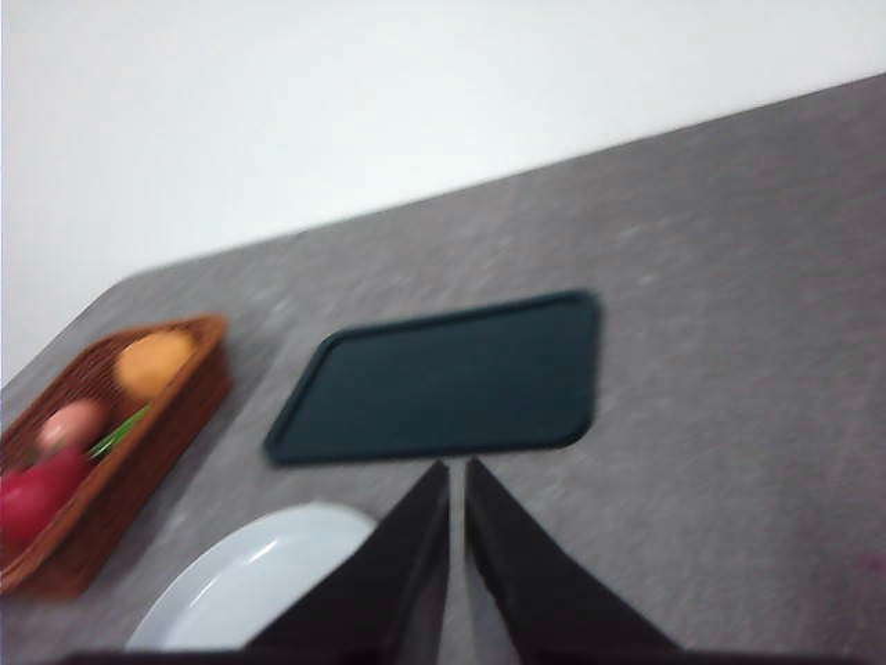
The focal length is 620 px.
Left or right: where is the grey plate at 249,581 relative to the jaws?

left

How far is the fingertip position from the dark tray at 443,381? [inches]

14.3

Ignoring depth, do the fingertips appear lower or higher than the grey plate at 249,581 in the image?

higher

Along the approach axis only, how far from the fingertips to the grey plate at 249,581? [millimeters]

212

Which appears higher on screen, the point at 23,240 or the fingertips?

the point at 23,240

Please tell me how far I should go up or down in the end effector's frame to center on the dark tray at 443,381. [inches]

down 5.5

